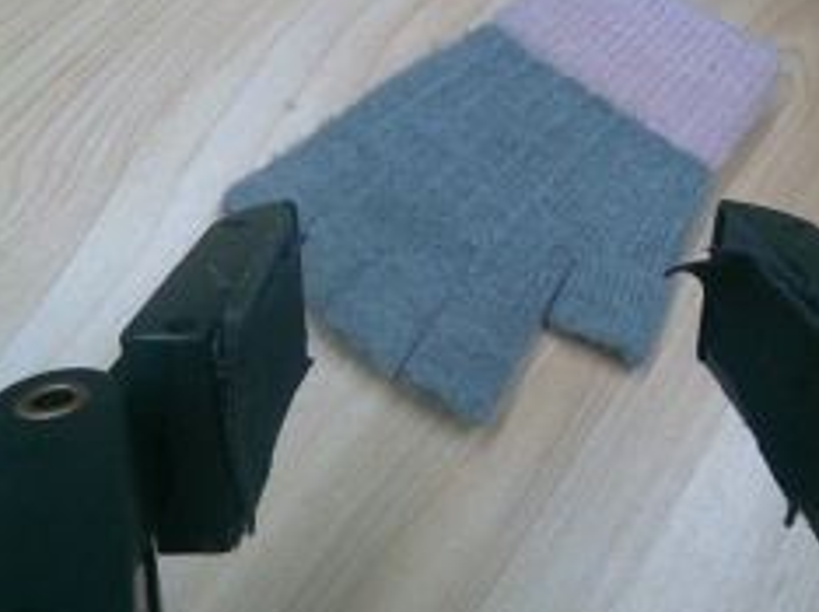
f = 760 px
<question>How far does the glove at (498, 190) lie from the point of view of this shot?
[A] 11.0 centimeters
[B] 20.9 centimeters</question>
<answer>[B] 20.9 centimeters</answer>
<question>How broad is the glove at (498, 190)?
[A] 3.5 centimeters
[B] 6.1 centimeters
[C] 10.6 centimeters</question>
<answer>[C] 10.6 centimeters</answer>
